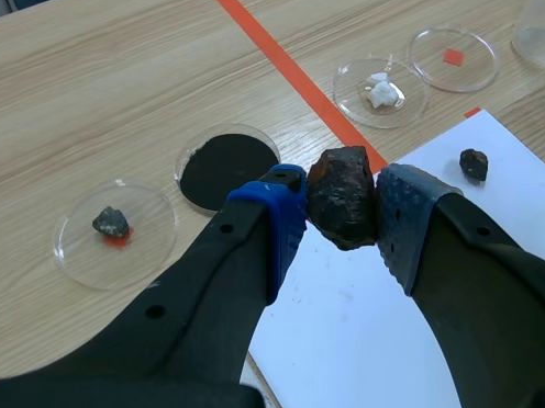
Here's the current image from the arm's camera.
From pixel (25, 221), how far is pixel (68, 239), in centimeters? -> around 4.2 centimeters
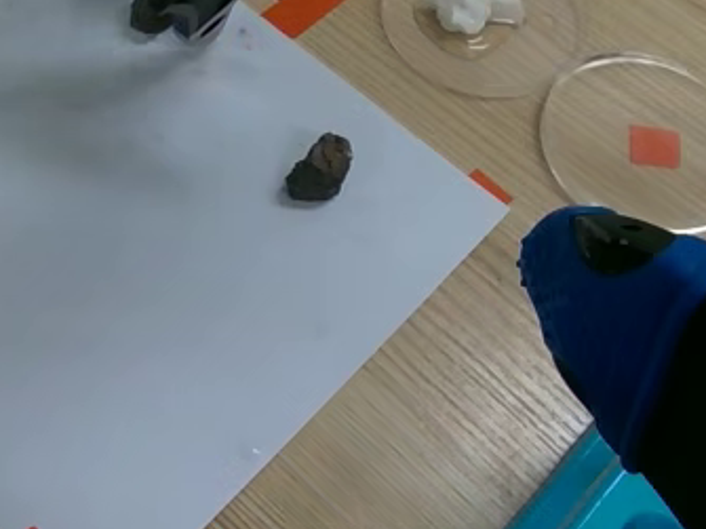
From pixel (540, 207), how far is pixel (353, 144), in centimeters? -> around 7.8 centimeters
